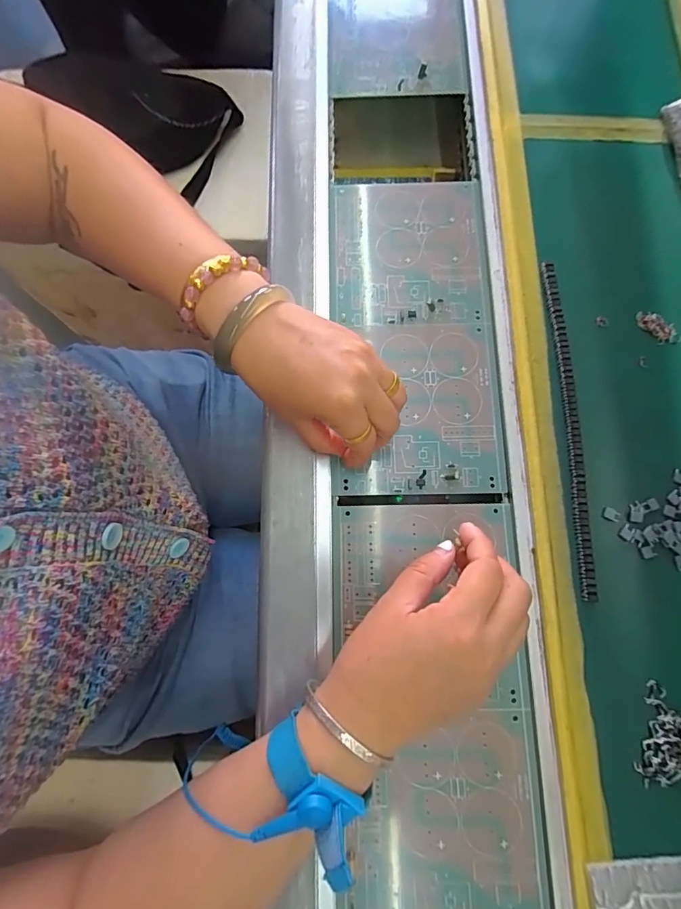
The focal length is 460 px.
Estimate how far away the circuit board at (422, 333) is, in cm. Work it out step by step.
Edge pixels: (416, 184), (420, 494)
Actual size ≈ 23.7 cm
Size in the image = sqrt((420 - 416)^2 + (494 - 184)^2) = 310 px
Distance from the camera = focal length * actual size / size in the image = 460 * 23.7 / 310 = 35.2 cm
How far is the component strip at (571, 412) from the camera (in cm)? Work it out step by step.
Edge pixels: (550, 263), (592, 603)
Actual size ≈ 23.5 cm
Size in the image = sqrt((592 - 550)^2 + (603 - 263)^2) = 343 px
Distance from the camera = focal length * actual size / size in the image = 460 * 23.5 / 343 = 31.5 cm
